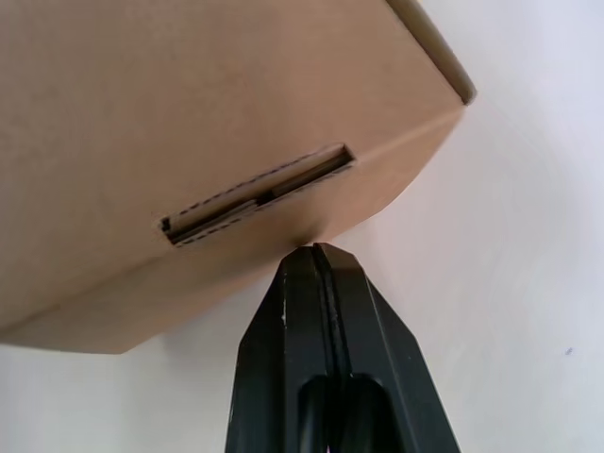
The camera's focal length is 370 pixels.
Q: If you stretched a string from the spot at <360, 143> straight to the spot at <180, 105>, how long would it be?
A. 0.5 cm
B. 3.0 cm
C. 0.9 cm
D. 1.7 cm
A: B
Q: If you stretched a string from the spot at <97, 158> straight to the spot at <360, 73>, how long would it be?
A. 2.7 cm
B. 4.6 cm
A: B
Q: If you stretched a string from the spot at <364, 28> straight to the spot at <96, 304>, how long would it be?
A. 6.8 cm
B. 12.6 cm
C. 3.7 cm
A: A
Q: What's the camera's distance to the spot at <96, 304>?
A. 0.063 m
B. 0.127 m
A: A
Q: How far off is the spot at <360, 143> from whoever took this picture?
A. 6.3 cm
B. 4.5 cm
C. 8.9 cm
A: A
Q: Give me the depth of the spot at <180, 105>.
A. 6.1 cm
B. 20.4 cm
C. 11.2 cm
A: A
